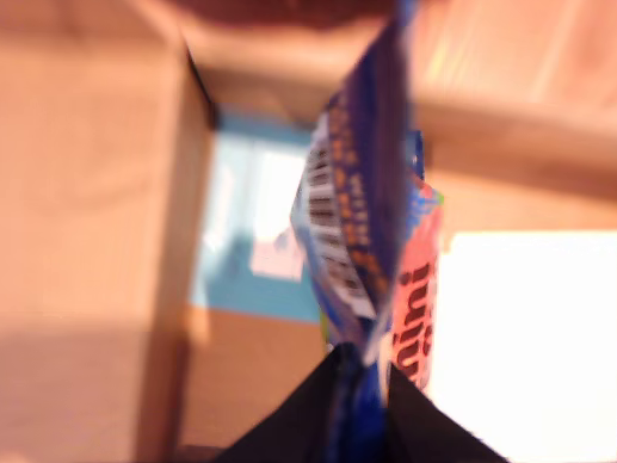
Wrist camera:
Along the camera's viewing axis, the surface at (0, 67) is 0.219 metres out.
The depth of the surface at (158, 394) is 0.220 metres.
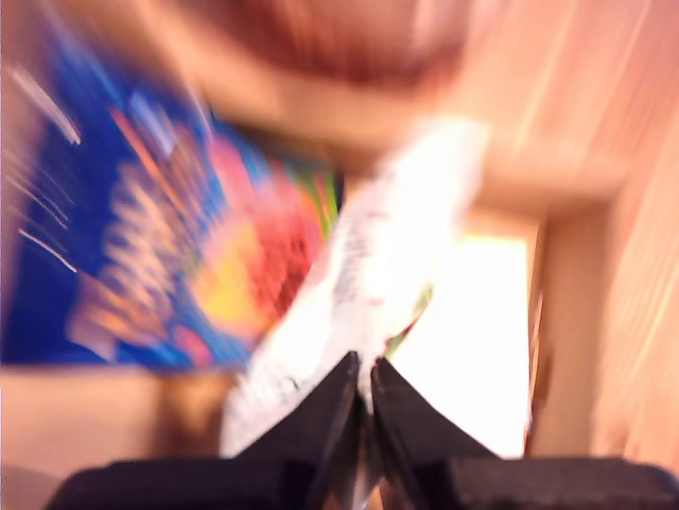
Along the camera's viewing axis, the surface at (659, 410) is 0.318 metres out.
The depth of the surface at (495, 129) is 0.343 metres.
